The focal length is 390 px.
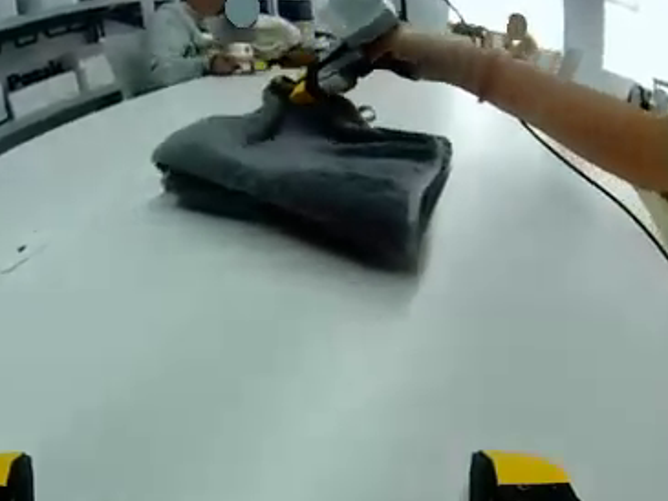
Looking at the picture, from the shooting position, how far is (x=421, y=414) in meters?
0.17

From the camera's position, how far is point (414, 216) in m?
0.26

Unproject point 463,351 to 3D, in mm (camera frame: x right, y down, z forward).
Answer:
(73, 53, 200)

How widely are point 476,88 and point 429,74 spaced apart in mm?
53

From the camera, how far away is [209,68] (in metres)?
1.24

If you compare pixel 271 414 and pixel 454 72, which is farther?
pixel 454 72

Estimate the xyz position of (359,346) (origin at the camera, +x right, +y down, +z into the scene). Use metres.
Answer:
(0.014, 0.050, 0.201)

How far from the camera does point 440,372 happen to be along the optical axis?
7.39 inches

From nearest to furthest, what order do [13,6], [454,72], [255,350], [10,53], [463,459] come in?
[463,459] < [255,350] < [454,72] < [13,6] < [10,53]

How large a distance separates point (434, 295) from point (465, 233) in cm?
9.1

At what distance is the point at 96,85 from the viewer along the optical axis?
6.436 feet

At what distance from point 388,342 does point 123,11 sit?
329.4 cm

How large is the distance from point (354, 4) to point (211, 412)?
37.8 centimetres

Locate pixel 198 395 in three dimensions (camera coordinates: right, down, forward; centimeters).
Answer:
(-6.4, 7.0, 16.9)

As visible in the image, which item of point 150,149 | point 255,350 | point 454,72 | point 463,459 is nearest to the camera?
point 463,459

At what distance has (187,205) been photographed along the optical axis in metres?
0.34

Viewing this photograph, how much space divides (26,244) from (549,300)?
0.45 meters

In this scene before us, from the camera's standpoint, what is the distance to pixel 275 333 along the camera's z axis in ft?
0.68

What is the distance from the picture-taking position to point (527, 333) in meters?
0.21

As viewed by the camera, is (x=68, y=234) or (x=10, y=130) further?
(x=10, y=130)

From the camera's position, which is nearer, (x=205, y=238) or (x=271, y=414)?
(x=271, y=414)

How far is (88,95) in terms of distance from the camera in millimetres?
1827

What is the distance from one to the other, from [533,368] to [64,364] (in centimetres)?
26.5
